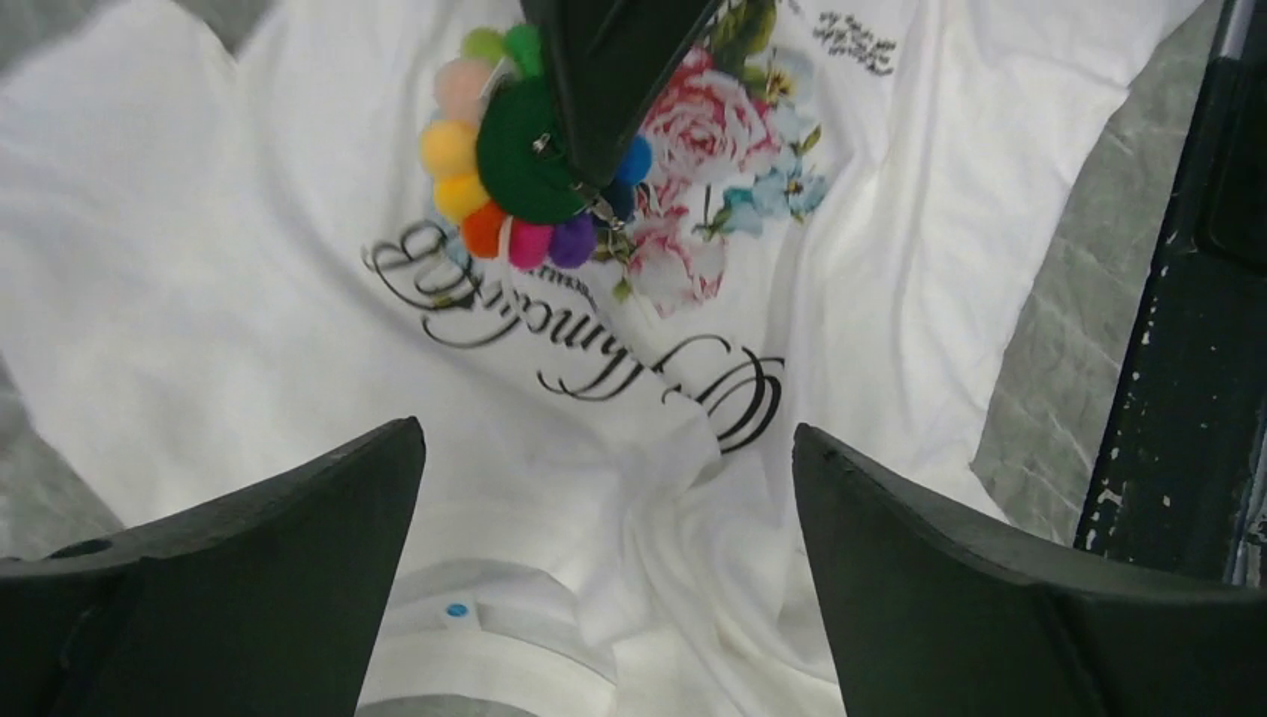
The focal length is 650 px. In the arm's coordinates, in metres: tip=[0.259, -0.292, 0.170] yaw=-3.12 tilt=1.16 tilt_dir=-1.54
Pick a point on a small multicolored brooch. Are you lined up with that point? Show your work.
Small multicolored brooch: at (529, 215)
Going straight down, the gripper lands at: (622, 486)
Gap right in the image ≈ -0.025 m
Gap up in the image ≈ 0.071 m
Image right, in the arm's axes = (cos(yaw), sin(yaw)) = (cos(-3.12), sin(-3.12)) = (-1.000, -0.022)
Image up, in the arm's axes = (-sin(yaw), cos(yaw)) = (0.022, -1.000)
Move = gap right * image right + gap up * image up = -0.025 * (-1.000, -0.022) + 0.071 * (0.022, -1.000) = (0.027, -0.070) m
Target = tip + move = (0.259, -0.292) + (0.027, -0.070) = (0.286, -0.362) m
Length of the move = sqrt(0.027^2 + (-0.070)^2) = 0.075 m
Lined up (within 0.02 m)? 0.075 >= 0.02, so no
